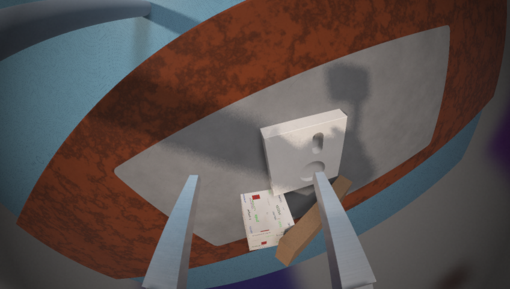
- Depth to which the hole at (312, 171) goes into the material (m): 0.006
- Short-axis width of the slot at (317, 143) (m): 0.017
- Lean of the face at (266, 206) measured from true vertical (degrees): 0
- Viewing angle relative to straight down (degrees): 40
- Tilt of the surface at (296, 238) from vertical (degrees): 0
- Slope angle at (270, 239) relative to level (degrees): 0
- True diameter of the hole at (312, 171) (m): 0.044
